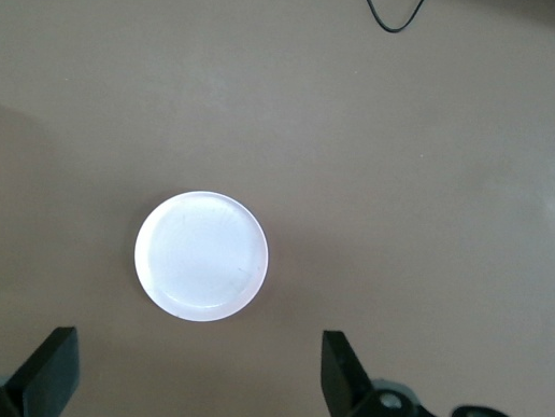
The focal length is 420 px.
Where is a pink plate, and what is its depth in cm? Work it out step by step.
Location: (200, 255)
Opposite edges: (134, 256), (268, 256)
Size in the image = 268 - 134 = 134 px
Physical size ≈ 18.7 cm
Depth = focal length * physical size / size in the image = 420 * 18.7 / 134 = 58.6 cm
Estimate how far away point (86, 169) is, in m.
0.59
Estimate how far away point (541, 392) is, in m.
0.62
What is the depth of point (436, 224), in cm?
59.8
